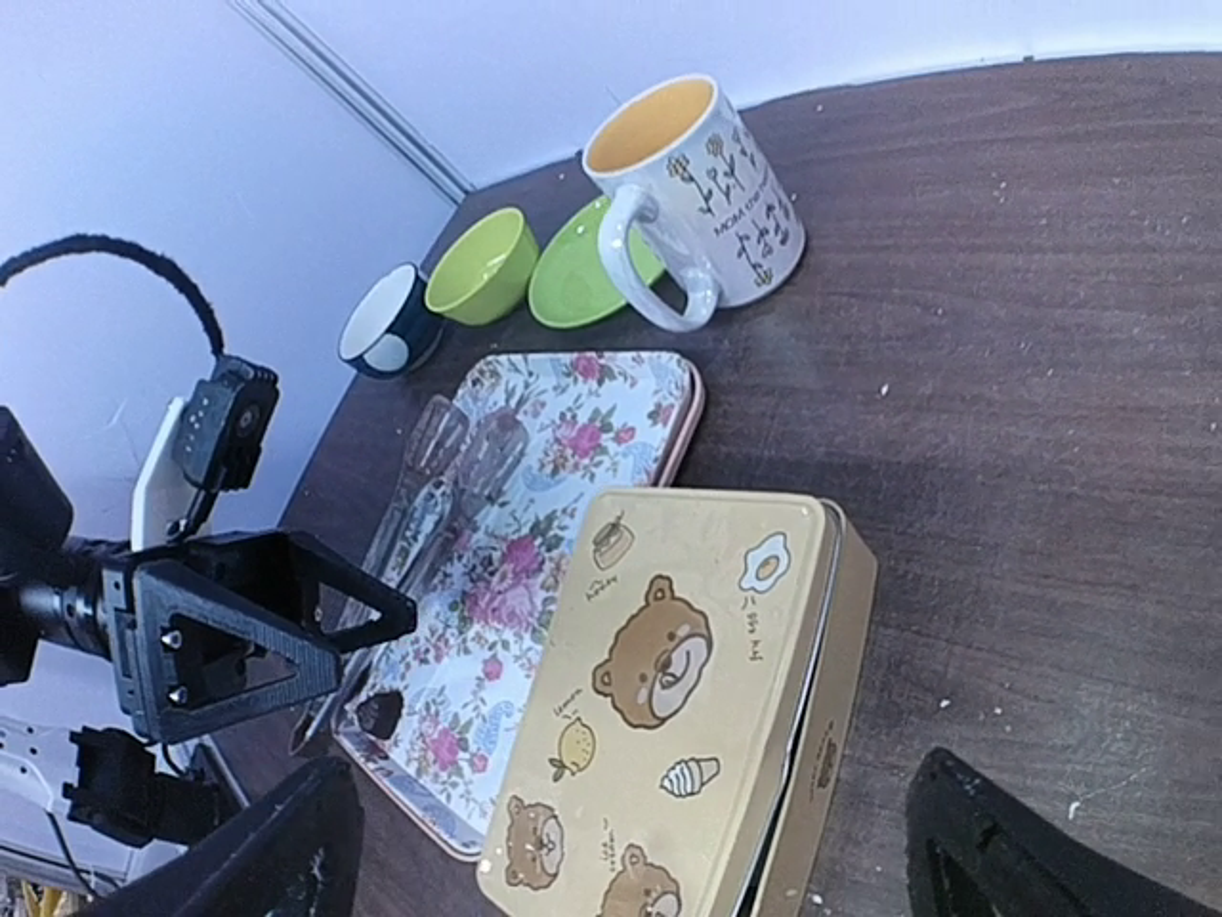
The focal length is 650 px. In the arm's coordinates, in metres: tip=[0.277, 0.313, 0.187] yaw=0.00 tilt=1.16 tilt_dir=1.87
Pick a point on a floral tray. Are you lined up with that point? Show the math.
Floral tray: pixel (440, 705)
Spot straight below the gripper: (886, 825)
Gap right in the image ≈ -0.242 m
Gap up in the image ≈ 0.087 m
Image right, in the arm's axes = (cos(yaw), sin(yaw)) = (cos(0.00), sin(0.00)) = (1.000, 0.000)
Image up, in the arm's axes = (-sin(yaw), cos(yaw)) = (0.000, 1.000)
Move = gap right × image right + gap up × image up = -0.242 × (1.000, 0.000) + 0.087 × (0.000, 1.000) = (-0.242, 0.087) m
New position = tip + move = (0.277, 0.313) + (-0.242, 0.087) = (0.035, 0.400) m
Length of the move = √((-0.242)² + 0.087²) = 0.257 m
Lined up (within 0.02 m)? 0.257 ≥ 0.02, so no
